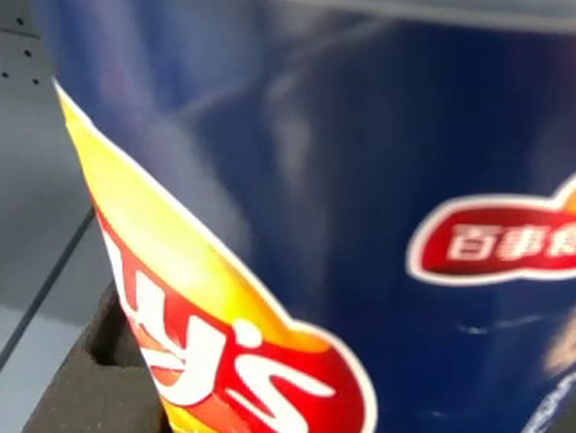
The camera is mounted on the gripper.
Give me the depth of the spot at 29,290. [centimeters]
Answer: It's roughly 33.6 centimeters from the lens.
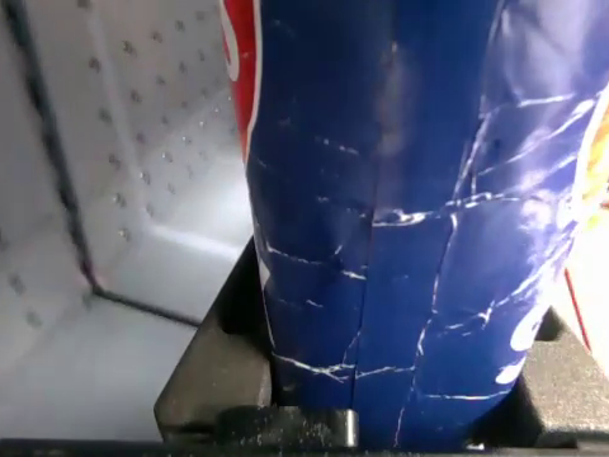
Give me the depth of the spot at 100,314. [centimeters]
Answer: It's roughly 21.8 centimeters from the lens.
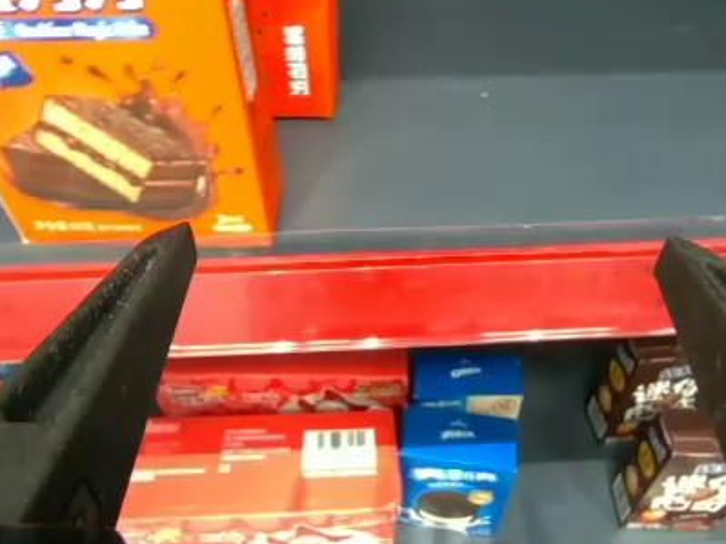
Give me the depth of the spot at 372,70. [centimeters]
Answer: It's roughly 33.1 centimeters from the lens.
